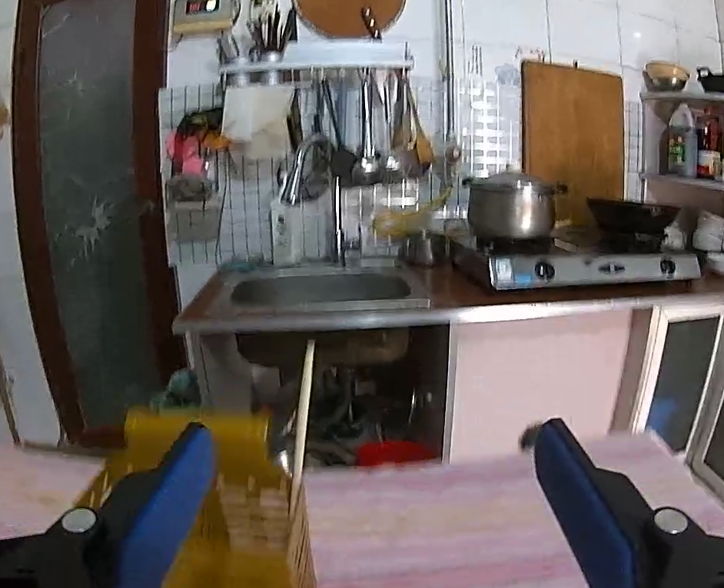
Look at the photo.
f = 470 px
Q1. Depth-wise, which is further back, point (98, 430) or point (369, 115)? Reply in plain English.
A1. Point (98, 430).

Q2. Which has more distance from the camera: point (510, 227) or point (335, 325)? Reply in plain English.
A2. That would be point (510, 227).

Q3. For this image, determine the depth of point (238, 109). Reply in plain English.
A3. It's roughly 1253 mm from the lens.

